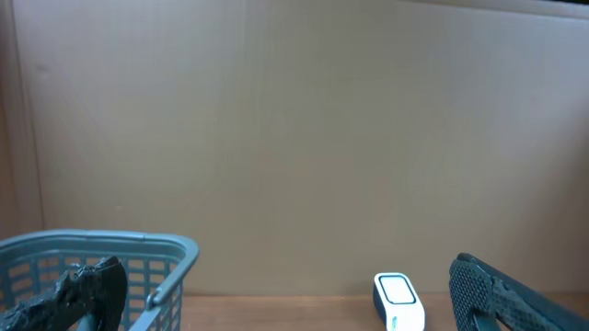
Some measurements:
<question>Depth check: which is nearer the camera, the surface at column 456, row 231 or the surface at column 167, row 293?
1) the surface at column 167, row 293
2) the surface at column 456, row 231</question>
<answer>1) the surface at column 167, row 293</answer>
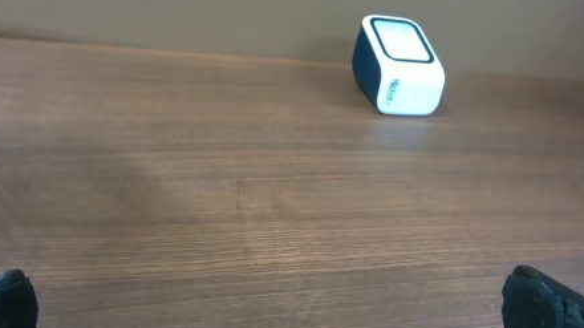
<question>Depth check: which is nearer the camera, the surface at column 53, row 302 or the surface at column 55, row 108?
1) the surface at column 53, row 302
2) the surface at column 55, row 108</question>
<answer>1) the surface at column 53, row 302</answer>
